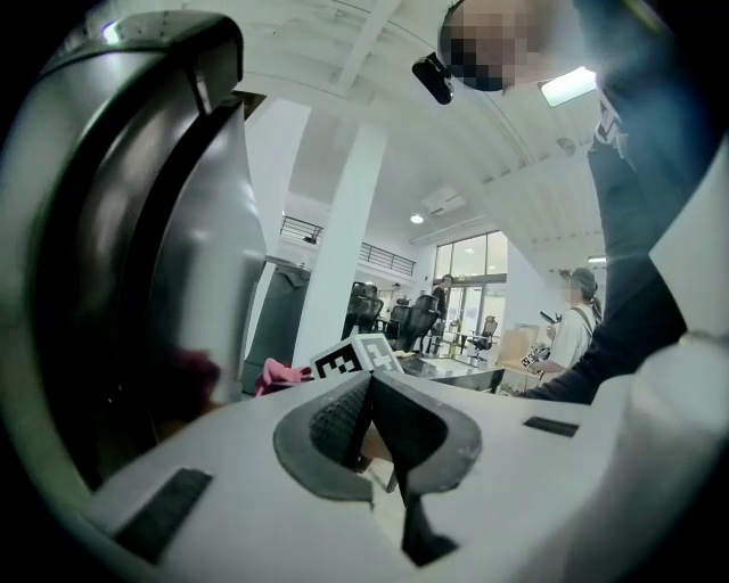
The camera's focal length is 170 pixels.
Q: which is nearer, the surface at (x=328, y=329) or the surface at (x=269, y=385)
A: the surface at (x=269, y=385)
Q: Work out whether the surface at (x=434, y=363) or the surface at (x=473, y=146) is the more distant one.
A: the surface at (x=473, y=146)
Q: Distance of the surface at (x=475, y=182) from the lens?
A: around 1.659m
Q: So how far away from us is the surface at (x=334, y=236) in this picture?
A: around 0.905m
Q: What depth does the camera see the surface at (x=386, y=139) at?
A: around 1.074m
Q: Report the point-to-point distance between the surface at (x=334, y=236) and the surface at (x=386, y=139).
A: around 0.922m
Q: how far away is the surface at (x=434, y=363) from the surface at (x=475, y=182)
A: around 2.020m
